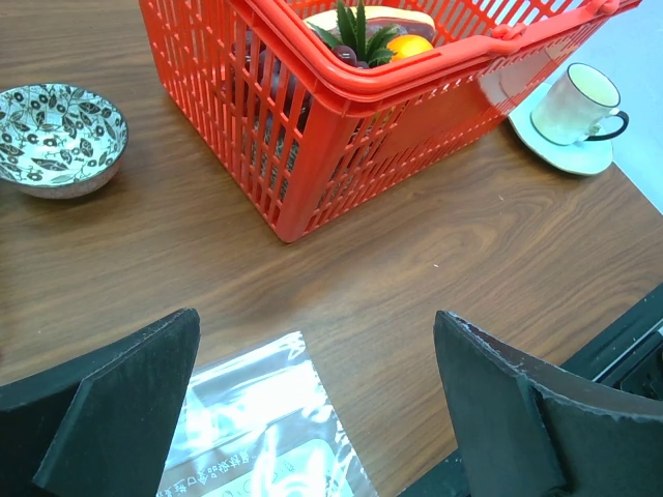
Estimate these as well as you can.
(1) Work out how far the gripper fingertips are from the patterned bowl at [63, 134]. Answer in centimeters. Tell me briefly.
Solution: Approximately 37.9 cm.
